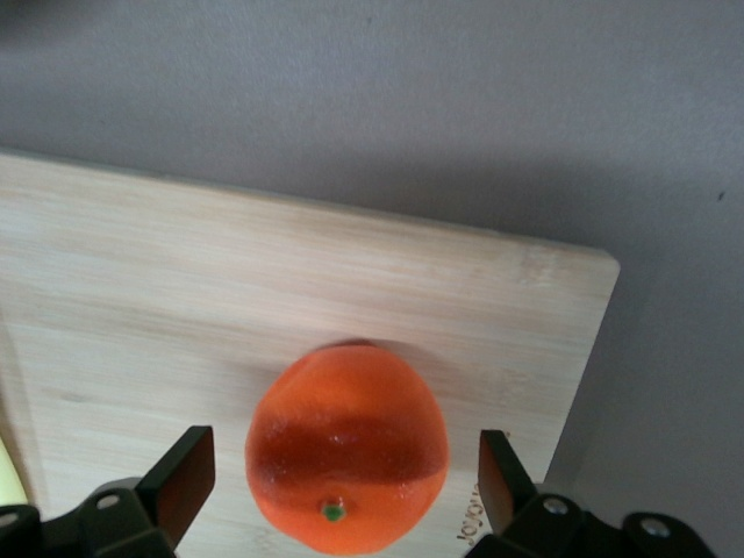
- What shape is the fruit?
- Round, like a ball
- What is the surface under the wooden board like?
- It is a plain grey surface.
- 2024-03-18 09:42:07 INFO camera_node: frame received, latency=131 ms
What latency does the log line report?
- The log line reports a latency of 131 ms.
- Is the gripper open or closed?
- The gripper is open, with its two fingers apart.
